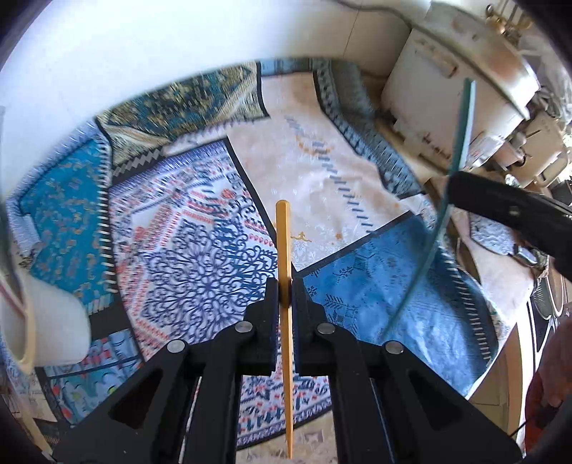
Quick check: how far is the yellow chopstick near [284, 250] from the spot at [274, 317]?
~46 mm

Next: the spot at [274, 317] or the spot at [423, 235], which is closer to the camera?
the spot at [274, 317]

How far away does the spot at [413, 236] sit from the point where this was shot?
~240 mm

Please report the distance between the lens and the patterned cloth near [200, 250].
~200 mm

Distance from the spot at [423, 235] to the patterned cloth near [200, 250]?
~255 mm

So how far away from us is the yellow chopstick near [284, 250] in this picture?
~125 mm

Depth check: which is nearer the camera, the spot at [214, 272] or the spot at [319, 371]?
the spot at [319, 371]

